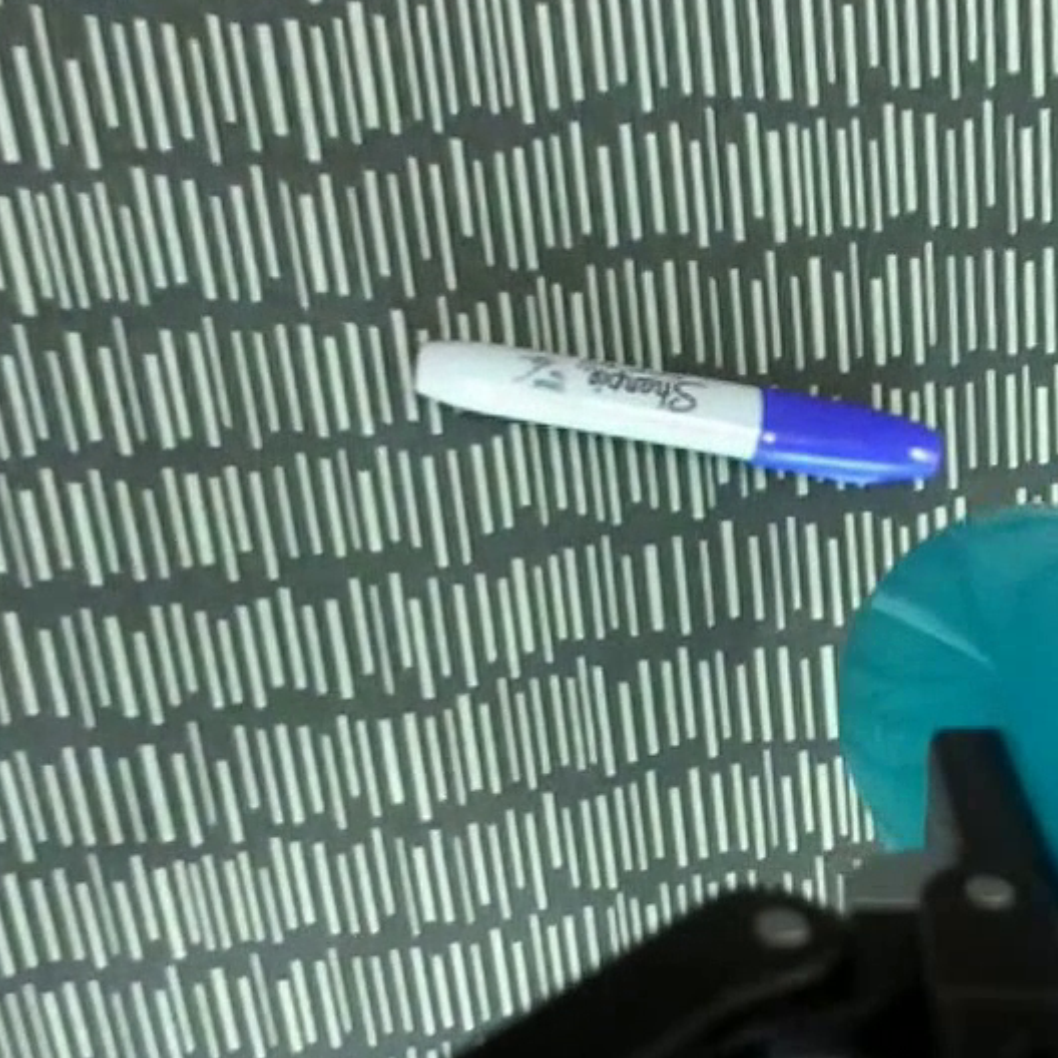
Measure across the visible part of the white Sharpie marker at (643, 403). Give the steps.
Physical size: about 13.6 cm
Endpoints: (418, 360), (939, 461)
Apparent size = sqrt((939 - 418)^2 + (461 - 360)^2) = 531 px
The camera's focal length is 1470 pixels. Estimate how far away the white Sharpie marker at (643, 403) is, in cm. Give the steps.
Distance = focal length * physical size / apparent size = 1470 * 13.6 / 531 = 37.6 cm
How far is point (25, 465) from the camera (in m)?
0.35
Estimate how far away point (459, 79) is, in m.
0.34
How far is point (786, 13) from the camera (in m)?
0.36
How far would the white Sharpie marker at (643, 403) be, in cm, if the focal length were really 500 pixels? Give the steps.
Distance = focal length * physical size / apparent size = 500 * 13.6 / 531 = 12.8 cm
